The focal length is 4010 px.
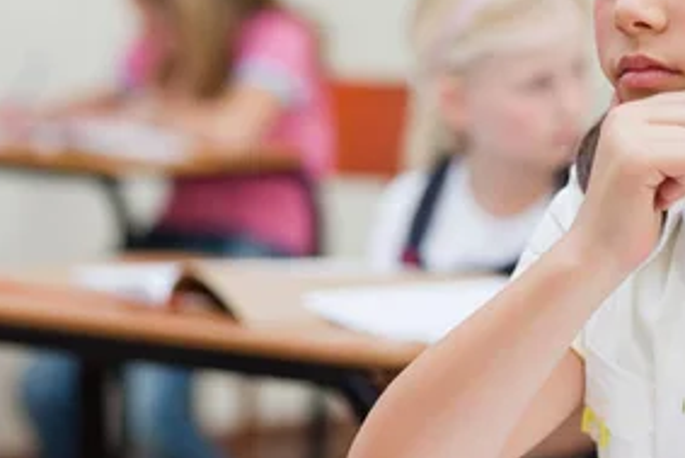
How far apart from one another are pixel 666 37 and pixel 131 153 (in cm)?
539

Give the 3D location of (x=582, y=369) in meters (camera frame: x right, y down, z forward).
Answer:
(0.17, 0.10, 2.78)

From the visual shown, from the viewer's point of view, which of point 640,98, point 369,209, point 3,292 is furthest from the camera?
point 369,209

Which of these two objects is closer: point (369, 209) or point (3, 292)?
point (3, 292)

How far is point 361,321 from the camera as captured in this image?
4.35 meters

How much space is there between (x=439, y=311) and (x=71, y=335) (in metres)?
0.44

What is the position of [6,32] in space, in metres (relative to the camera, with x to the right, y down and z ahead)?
(-0.73, -0.42, 8.68)

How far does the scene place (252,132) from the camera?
27.2 feet

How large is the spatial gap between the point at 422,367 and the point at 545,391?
0.47ft

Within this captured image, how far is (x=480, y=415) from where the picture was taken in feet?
8.54

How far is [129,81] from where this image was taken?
867 cm

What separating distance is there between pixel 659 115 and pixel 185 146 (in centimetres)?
548

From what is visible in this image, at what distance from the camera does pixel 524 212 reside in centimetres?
524

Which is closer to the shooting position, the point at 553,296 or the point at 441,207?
the point at 553,296

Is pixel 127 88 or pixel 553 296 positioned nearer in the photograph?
pixel 553 296

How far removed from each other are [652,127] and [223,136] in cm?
581

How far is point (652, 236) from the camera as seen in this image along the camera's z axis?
251 cm

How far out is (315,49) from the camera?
27.9ft

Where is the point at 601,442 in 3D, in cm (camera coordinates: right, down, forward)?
(18, 15, 279)

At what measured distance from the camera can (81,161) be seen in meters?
7.73

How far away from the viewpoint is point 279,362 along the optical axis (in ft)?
14.0

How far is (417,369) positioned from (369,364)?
1503 millimetres

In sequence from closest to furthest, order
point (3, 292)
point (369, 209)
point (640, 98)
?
1. point (640, 98)
2. point (3, 292)
3. point (369, 209)
